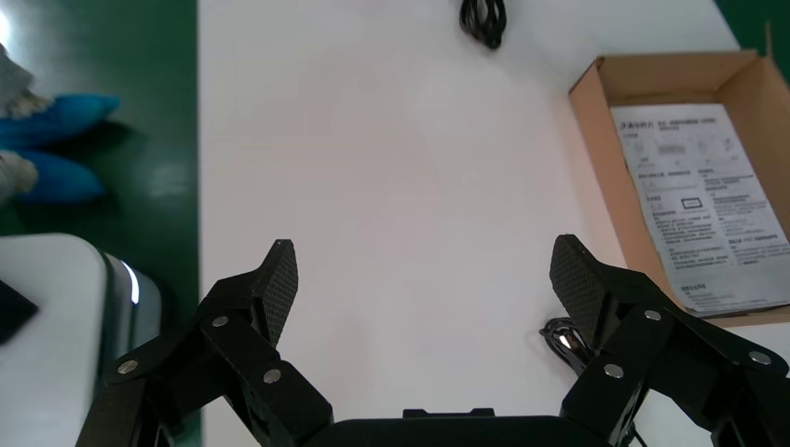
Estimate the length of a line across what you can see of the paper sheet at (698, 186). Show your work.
True span ≈ 21.5 cm
Opposite edges: (667, 105), (747, 309)
Span in pixels = sqrt((747 - 667)^2 + (309 - 105)^2) = 219 px
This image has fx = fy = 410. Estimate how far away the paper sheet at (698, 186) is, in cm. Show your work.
Depth = focal length * true span / span in pixels = 410 * 21.5 / 219 = 40.3 cm
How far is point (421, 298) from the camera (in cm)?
31.8
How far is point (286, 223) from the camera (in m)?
0.318
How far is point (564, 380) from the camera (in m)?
0.317
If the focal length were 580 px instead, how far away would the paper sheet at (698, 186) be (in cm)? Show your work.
Depth = focal length * true span / span in pixels = 580 * 21.5 / 219 = 56.9 cm
